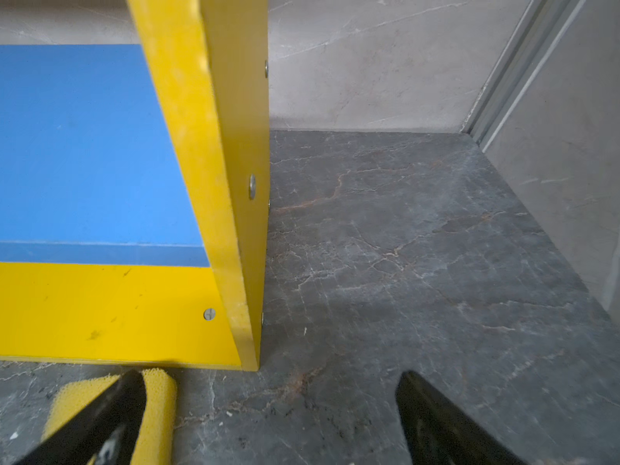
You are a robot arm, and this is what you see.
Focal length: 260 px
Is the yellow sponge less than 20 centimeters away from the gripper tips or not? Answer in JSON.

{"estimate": true}

